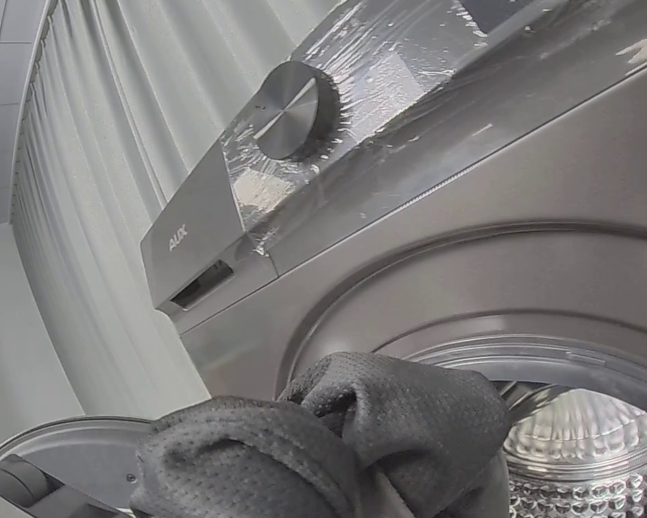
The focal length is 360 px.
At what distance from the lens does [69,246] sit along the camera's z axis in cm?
208.5

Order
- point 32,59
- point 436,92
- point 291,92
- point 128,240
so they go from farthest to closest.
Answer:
point 32,59, point 128,240, point 291,92, point 436,92

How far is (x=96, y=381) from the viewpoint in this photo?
95.95 inches

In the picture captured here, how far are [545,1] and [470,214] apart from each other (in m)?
0.104

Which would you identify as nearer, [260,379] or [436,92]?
[436,92]

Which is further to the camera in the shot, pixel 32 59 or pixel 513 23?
pixel 32 59

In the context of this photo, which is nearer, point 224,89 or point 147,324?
point 224,89

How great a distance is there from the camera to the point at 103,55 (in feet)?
4.304

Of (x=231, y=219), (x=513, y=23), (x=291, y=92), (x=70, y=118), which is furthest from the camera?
(x=70, y=118)

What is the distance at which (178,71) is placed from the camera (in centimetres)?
102.1

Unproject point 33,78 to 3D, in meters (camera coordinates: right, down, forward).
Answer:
(-2.195, -1.369, 2.045)

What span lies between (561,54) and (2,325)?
4.578m

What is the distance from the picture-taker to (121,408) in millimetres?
2197

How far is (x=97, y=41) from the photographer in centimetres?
133.8

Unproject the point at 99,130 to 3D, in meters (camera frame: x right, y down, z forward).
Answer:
(-1.053, -0.607, 1.448)

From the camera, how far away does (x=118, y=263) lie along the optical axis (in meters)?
1.593

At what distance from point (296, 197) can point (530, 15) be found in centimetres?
16.1

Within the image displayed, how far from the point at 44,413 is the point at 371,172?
14.046 ft

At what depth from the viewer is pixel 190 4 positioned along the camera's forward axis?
3.051ft

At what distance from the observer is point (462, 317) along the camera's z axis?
0.200 metres

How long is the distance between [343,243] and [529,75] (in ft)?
0.450

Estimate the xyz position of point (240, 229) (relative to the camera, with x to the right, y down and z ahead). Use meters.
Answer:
(-0.062, -0.022, 0.261)

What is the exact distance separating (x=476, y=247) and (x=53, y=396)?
4321mm
